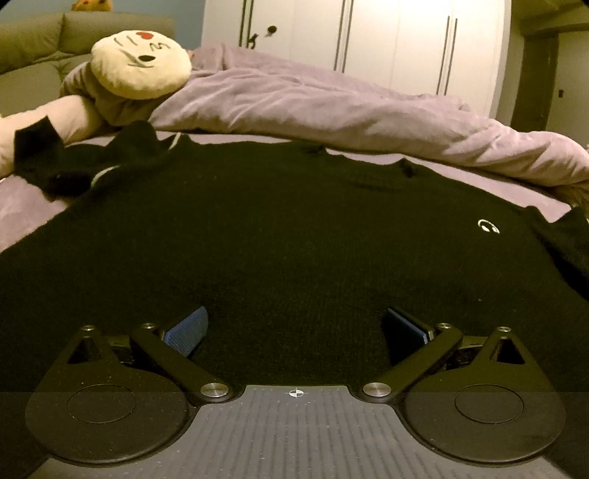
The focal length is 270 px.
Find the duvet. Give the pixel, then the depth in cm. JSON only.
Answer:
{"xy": [331, 111], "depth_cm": 49.4}

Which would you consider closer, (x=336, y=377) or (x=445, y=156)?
(x=336, y=377)

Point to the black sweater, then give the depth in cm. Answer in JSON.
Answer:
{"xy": [276, 228], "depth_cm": 21.2}

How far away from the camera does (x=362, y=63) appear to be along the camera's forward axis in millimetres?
1725

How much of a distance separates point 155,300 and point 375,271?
0.460ft

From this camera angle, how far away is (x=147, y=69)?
0.451m

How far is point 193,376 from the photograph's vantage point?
6.5 centimetres

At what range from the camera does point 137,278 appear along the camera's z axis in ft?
0.485

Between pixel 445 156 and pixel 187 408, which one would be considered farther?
pixel 445 156

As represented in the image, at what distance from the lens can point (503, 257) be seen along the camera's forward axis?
221mm

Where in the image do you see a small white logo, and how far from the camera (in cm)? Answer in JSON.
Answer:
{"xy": [488, 226], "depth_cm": 27.6}

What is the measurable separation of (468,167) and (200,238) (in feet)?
1.910

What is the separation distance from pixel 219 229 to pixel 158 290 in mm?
71

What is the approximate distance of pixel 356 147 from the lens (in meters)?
0.505

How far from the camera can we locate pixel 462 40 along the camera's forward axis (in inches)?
54.47

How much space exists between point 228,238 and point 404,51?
7.068 feet

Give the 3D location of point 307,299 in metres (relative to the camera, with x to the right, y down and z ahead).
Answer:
(0.003, 0.032, 0.155)

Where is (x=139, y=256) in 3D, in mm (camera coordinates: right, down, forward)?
(-109, 10, 162)

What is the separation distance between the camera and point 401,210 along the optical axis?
0.273 meters

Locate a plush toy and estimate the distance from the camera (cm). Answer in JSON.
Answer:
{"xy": [140, 66], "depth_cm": 44.0}

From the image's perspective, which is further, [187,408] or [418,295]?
[418,295]
